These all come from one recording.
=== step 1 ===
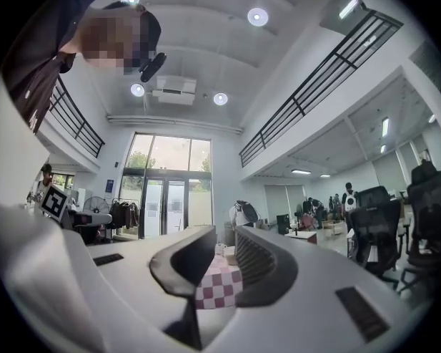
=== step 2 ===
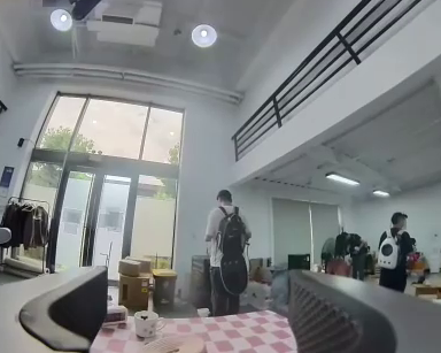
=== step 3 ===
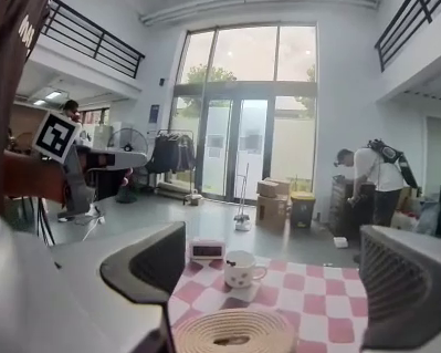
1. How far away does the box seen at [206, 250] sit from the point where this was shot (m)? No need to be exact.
around 0.6 m
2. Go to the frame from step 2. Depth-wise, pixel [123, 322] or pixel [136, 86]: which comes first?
pixel [123, 322]
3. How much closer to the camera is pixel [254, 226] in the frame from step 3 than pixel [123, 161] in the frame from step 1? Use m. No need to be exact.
0.8 m
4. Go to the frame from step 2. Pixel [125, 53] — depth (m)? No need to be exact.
around 3.8 m
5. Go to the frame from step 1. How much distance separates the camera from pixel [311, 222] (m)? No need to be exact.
around 4.1 m
